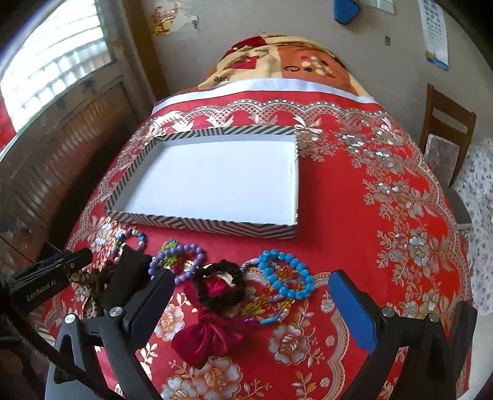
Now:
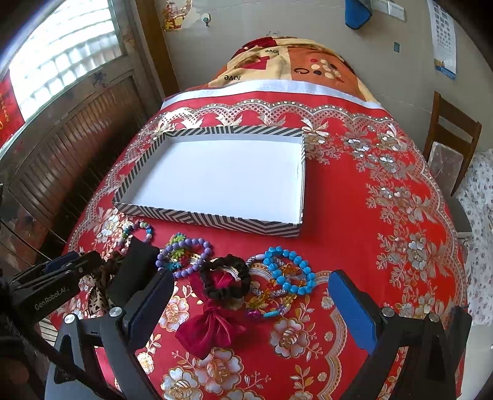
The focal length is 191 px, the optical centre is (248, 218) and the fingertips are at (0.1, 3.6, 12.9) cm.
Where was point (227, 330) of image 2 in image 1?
[222, 338]
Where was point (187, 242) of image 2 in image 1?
[179, 248]
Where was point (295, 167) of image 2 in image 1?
[288, 166]
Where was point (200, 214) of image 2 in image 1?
[191, 219]
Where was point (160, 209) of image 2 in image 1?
[151, 216]
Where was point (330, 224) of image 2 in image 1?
[327, 223]
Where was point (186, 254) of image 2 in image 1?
[179, 261]
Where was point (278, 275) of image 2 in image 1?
[274, 279]
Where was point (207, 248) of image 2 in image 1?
[200, 254]
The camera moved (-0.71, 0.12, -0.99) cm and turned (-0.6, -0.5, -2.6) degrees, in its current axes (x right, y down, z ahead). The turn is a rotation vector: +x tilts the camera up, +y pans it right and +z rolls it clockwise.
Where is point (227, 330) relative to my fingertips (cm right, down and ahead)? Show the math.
Same point in image 1: (222, 338)
Lens distortion: too large to triangulate
Estimated depth ~ 16.8 cm
Right of the camera ~ -2.1 cm
Down from the camera ~ 11.3 cm
From the fingertips = (right, down, depth) - fingertips = (-2.1, 11.3, 16.8) - (0.1, 3.6, 12.9) = (-2.2, 7.7, 3.9) cm
Between the fingers? no
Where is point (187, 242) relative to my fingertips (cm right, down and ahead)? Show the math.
Same point in image 1: (179, 248)
Lens distortion: small
Without the rotation = (179, 248) rotated by (0.6, 0.5, 2.6) degrees = (180, 243)
Shift in x = 180 - 187 = -7 px, too small to triangulate
Estimated depth ~ 24.8 cm
Right of the camera ~ -8.2 cm
Down from the camera ~ 3.2 cm
From the fingertips = (right, down, depth) - fingertips = (-8.2, 3.2, 24.8) - (0.1, 3.6, 12.9) = (-8.3, -0.4, 11.9) cm
Between the fingers? no
